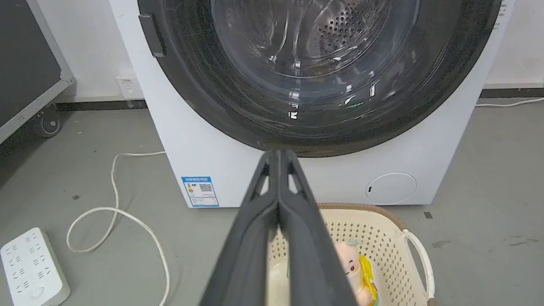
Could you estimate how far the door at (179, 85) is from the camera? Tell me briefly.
Estimated at 452 millimetres.

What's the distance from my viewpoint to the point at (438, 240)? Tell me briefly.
Around 624 millimetres.

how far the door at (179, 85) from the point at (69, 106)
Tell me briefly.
roughly 1063 millimetres

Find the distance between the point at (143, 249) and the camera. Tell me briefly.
Somewhere near 678 millimetres.

